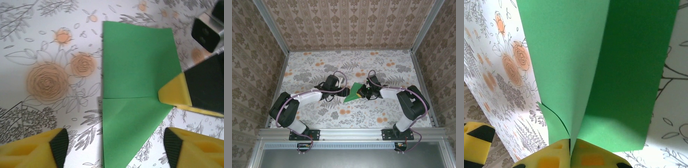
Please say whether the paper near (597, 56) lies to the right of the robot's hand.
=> Yes
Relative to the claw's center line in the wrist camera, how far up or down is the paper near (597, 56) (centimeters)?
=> 5.5 cm up
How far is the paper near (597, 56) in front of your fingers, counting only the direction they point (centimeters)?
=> About 0.7 cm
